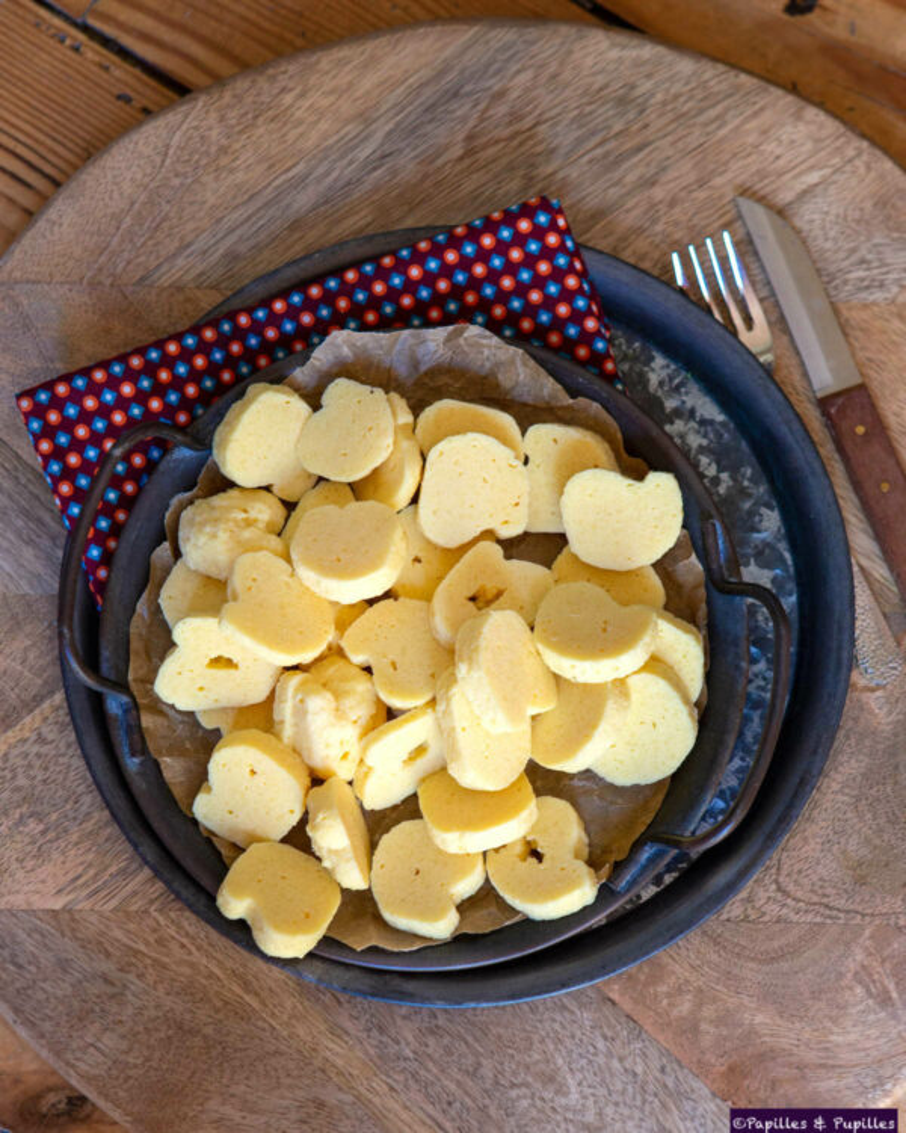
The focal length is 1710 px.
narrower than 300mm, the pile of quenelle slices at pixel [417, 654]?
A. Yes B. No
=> A.
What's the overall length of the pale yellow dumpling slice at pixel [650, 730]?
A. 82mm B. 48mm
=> B.
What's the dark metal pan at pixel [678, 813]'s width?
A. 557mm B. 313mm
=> B.
